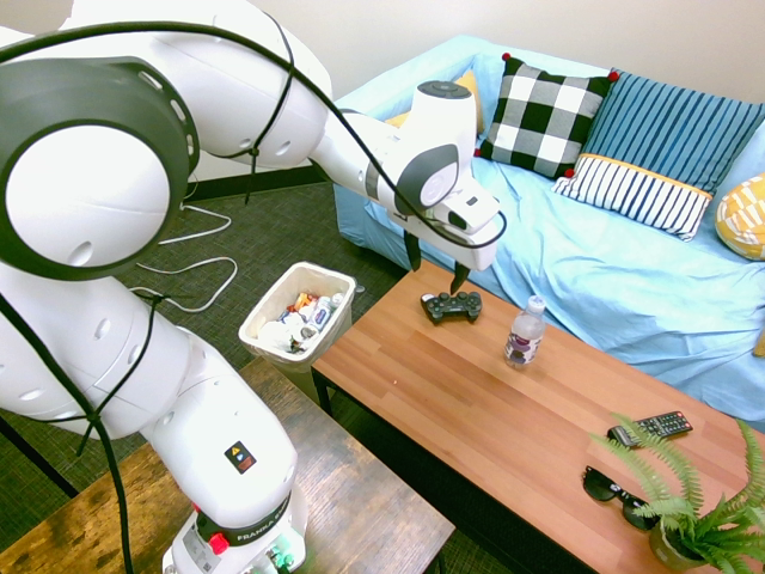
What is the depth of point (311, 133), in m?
0.358
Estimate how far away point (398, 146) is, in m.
0.541
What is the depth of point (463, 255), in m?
0.702
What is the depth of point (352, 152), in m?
0.567
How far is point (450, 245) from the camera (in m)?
0.712
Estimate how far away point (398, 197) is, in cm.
54.6
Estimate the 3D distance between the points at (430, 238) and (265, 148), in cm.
42.2
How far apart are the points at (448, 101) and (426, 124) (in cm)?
4.0
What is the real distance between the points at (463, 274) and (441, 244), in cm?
6.9
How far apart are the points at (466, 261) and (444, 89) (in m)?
0.252
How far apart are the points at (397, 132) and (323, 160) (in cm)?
9.9
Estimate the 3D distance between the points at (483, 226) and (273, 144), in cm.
37.7
